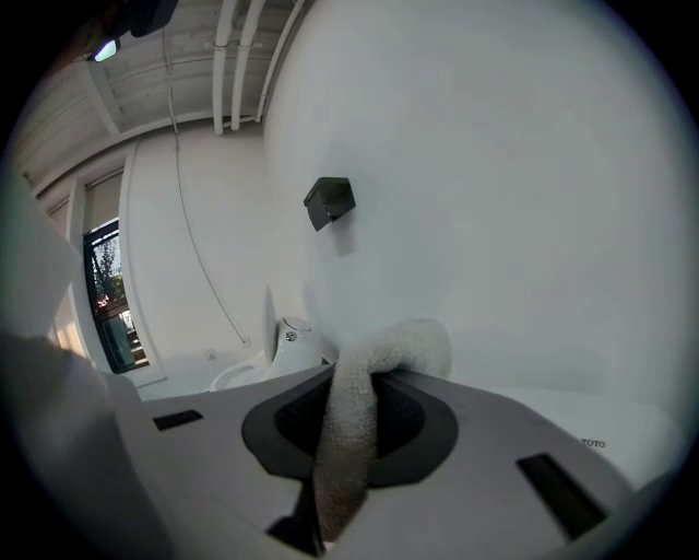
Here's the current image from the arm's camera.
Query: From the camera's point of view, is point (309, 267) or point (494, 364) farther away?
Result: Of the pair point (494, 364) and point (309, 267), the one farther out is point (309, 267).
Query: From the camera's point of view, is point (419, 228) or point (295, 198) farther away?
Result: Of the pair point (295, 198) and point (419, 228), the one farther out is point (295, 198).
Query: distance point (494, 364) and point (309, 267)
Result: In the real scene, point (494, 364) and point (309, 267) are separated by 107.9 cm, point to point.
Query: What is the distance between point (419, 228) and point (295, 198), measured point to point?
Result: The distance of point (419, 228) from point (295, 198) is about 93.9 cm.
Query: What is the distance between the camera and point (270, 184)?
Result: The range from the camera to point (270, 184) is 151.1 cm.
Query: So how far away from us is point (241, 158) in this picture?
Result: Point (241, 158) appears at a camera distance of 139.2 cm.
